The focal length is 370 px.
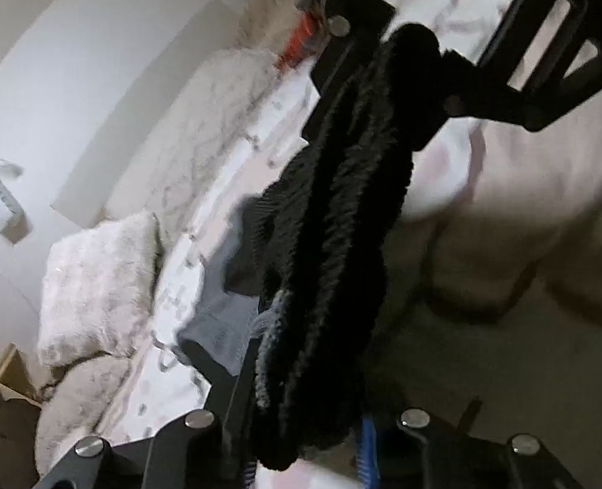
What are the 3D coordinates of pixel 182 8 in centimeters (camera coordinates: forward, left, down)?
(131.6, 52.5, -104.9)

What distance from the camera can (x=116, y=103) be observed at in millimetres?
1234

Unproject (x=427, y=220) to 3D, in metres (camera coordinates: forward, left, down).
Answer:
(0.241, -0.086, -0.017)

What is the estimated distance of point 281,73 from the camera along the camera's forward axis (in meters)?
0.958

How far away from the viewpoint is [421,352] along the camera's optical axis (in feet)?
0.628

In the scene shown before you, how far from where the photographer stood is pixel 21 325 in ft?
3.562

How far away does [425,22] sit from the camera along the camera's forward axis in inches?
16.63

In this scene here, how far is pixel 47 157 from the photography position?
111.5cm

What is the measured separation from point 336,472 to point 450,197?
0.190 m

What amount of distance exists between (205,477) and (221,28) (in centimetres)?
171.6

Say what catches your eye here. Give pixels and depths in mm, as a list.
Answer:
- fluffy cream pillow (99, 284): 750 mm
- black ribbed knit garment (337, 260): 108 mm

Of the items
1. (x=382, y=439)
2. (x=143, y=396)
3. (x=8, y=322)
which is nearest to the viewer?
(x=382, y=439)

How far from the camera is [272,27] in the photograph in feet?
3.896

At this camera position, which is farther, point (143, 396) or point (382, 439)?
point (143, 396)

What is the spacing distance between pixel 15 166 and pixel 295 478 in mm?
1441

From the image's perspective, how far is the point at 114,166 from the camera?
1254 mm

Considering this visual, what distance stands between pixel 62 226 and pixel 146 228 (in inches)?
23.19

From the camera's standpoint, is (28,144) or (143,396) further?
(28,144)
